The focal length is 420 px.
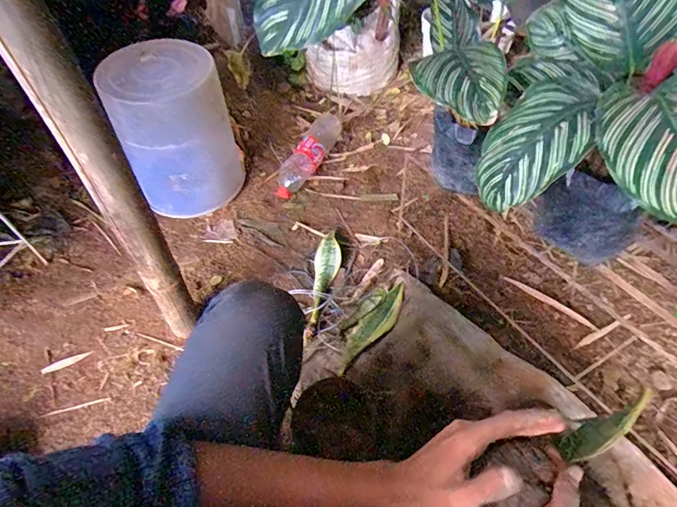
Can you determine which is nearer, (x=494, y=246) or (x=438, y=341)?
(x=438, y=341)

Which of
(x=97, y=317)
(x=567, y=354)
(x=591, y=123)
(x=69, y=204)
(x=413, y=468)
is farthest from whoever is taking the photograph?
(x=69, y=204)

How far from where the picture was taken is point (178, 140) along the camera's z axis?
1.010 metres

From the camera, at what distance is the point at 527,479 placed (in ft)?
1.195

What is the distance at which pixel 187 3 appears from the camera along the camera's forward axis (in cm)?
183.3

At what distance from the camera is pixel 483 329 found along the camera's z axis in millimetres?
934

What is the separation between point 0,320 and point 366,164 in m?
1.008

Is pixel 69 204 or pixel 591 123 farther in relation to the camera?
pixel 69 204

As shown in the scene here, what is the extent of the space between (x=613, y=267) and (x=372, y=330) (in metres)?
0.611

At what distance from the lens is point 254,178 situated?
4.147ft

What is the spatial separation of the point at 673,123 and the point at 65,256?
1.265 metres

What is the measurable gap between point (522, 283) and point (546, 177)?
56.6cm

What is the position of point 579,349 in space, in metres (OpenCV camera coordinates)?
(0.510, 0.203, 0.899)

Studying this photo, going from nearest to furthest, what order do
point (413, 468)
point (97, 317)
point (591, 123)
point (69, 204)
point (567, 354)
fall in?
point (413, 468) → point (591, 123) → point (567, 354) → point (97, 317) → point (69, 204)

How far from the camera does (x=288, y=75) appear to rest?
1414 millimetres

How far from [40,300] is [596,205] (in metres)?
1.179

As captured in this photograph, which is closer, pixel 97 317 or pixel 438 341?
pixel 438 341

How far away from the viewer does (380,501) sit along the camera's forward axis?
37.6 cm

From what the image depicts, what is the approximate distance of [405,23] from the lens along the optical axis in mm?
1335

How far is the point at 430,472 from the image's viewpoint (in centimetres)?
37.3

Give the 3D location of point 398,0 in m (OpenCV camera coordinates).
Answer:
(0.179, -0.752, 1.258)

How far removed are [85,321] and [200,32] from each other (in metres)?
1.369

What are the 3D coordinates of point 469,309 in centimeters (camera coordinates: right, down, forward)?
(29.8, 12.7, 96.0)
